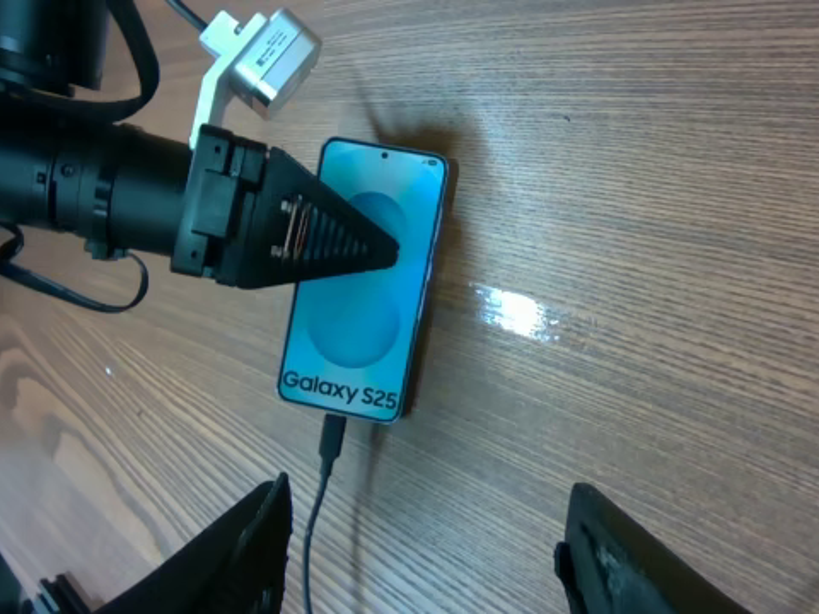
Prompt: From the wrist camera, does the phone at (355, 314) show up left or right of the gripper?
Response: Left.

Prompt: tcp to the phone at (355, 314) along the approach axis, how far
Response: ~0.194 metres.

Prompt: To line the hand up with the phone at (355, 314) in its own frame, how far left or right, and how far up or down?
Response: Left 0.040 metres / down 0.056 metres.

